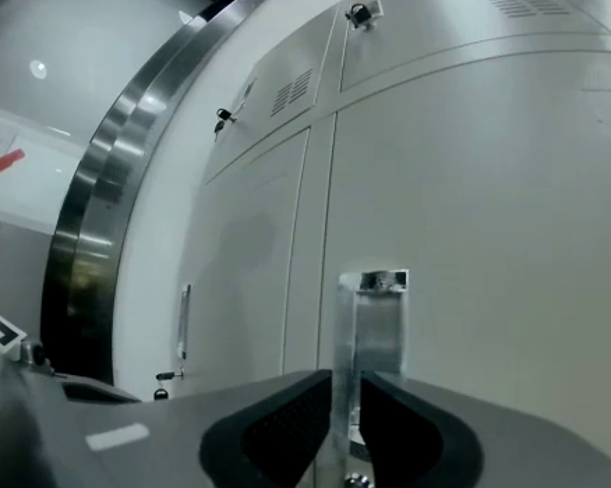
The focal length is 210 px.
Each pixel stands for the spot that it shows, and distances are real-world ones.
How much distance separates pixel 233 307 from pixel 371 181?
16.6 centimetres

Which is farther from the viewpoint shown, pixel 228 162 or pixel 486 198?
pixel 228 162

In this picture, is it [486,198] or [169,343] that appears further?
[169,343]

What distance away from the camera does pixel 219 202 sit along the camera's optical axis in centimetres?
29.5

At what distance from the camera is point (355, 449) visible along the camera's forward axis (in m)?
0.08

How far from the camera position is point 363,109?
0.506ft

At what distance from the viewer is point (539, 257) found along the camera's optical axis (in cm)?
5.5

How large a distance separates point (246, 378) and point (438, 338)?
15.9 centimetres

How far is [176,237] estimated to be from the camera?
386 millimetres

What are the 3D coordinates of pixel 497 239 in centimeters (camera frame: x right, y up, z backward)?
(8.4, 0.4, -7.0)

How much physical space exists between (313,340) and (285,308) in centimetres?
3.4

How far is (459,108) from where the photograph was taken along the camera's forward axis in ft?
0.32

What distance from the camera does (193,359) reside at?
9.68 inches

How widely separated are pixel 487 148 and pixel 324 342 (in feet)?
0.48

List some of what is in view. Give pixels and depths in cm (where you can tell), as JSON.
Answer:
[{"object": "handle", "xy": [373, 322], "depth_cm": 10.1}, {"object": "key lock", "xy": [355, 487]}]

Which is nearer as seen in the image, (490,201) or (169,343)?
(490,201)

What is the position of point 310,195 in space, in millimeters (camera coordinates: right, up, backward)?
(3, 37, -164)

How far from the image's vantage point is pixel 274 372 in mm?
142
